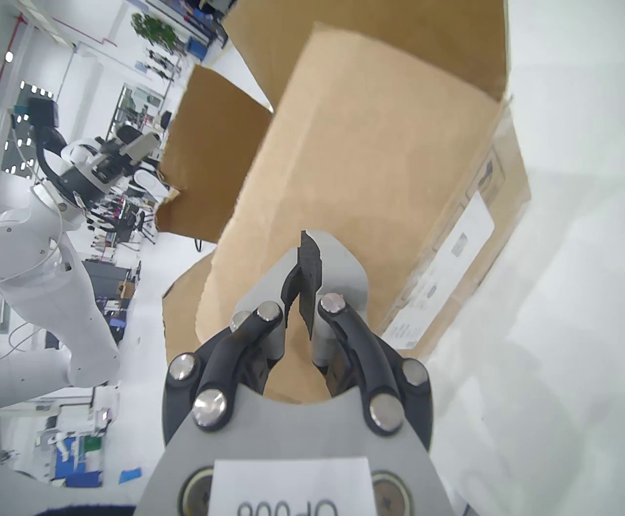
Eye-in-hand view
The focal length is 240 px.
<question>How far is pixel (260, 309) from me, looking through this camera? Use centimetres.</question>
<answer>8.5</answer>
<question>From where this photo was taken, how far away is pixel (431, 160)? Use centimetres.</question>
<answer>13.2</answer>
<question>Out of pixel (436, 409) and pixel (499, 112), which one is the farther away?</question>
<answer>pixel (436, 409)</answer>
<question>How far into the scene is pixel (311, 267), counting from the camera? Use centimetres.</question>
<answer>10.7</answer>
